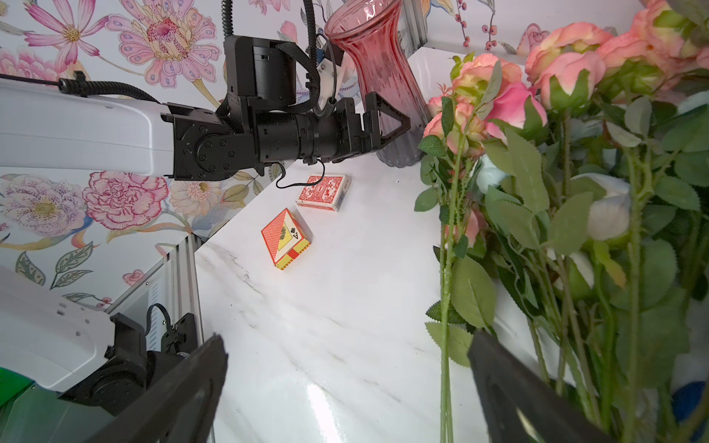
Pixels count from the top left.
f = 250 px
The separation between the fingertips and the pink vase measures 30.1 centimeters.
